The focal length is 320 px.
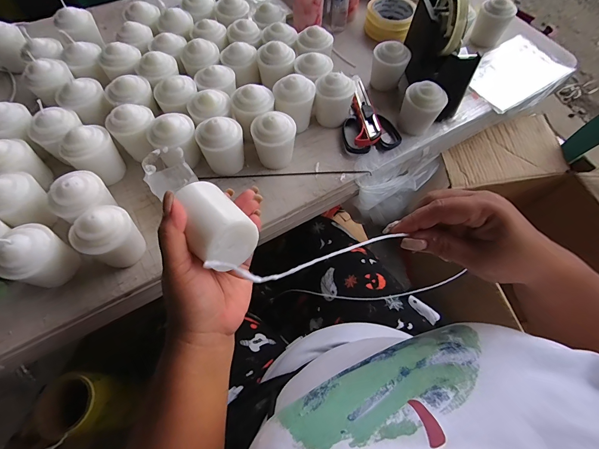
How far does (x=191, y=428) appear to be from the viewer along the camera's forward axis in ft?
0.82

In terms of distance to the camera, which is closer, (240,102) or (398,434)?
(398,434)

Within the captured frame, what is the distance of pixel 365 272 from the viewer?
51.9 cm

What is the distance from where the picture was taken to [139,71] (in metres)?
0.46

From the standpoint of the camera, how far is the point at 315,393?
0.25 meters

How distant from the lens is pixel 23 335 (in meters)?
0.34

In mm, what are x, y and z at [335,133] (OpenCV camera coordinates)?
(54, -137, 475)

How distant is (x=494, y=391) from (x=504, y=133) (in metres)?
0.56

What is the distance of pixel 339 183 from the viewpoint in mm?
442

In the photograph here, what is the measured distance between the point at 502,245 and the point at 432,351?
0.10 m

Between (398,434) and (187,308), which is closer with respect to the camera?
(398,434)

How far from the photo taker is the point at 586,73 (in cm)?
176.0

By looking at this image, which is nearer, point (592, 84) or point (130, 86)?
point (130, 86)

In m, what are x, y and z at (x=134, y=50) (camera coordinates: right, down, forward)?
(-0.242, -0.257, 0.466)

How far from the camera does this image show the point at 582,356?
22.8cm

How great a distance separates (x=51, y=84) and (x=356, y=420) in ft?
1.77

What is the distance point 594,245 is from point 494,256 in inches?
19.87

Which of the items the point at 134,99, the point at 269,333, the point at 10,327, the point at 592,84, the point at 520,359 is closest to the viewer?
the point at 520,359

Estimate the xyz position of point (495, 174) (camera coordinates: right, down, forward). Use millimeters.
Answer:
(366, -93, 588)

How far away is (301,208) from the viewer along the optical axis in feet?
1.41

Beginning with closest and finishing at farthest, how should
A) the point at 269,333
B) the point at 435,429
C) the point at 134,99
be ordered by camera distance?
the point at 435,429 → the point at 134,99 → the point at 269,333

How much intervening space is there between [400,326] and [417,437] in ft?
0.85

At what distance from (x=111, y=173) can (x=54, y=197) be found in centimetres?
8.0
